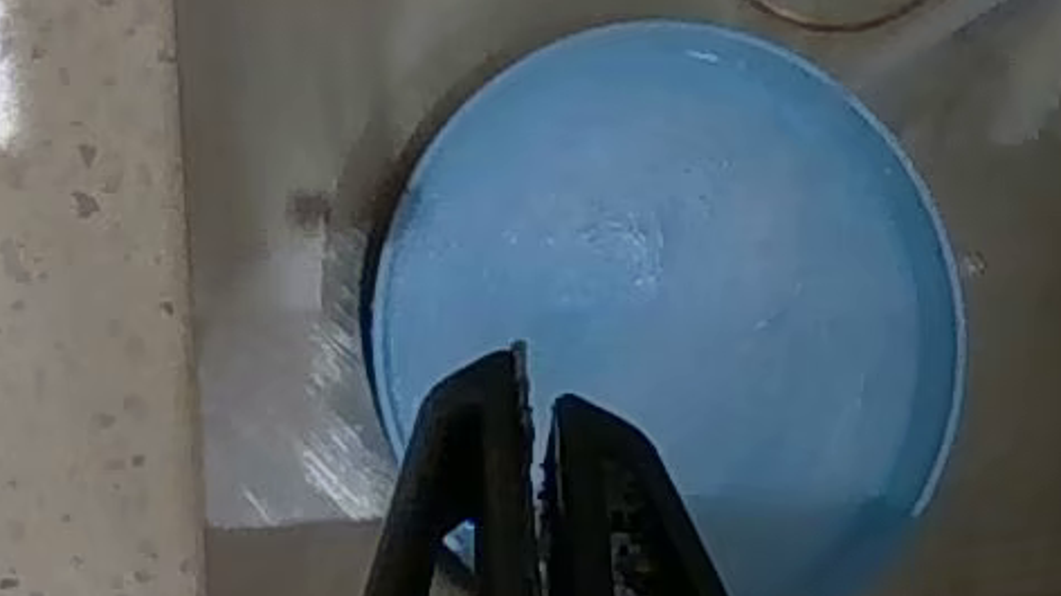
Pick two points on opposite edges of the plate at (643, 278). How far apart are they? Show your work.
True size ≈ 19.9 cm
Edge pixels: (416, 161), (954, 438)
Apparent size = √((954 − 416)² + (438 − 161)²) = 605 px
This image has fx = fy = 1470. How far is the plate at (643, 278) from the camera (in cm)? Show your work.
Distance = focal length × true size ÷ apparent size = 1470 × 19.9 ÷ 605 = 48.4 cm
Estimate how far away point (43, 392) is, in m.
0.23
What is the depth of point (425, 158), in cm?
45.7
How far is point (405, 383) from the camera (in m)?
0.46
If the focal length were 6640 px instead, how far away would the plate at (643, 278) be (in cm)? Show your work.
Distance = focal length × true size ÷ apparent size = 6640 × 19.9 ÷ 605 = 218.4 cm
